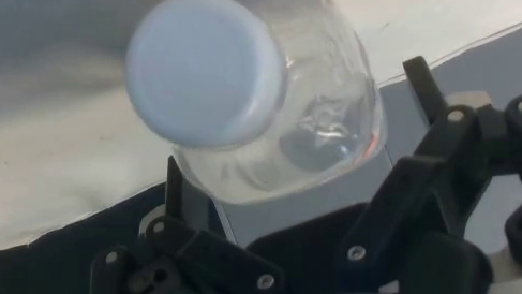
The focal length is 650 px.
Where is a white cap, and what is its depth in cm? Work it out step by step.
Pixel: (204, 70)
Edge pixels: (125, 70), (285, 70)
Size in the image = 285 - 125 = 160 px
True size ~ 3.4 cm
Distance from the camera = focal length * true size / size in the image = 650 * 3.4 / 160 = 13.8 cm
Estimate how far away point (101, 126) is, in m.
0.32
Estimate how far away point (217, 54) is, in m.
0.13
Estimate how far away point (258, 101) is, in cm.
13.4
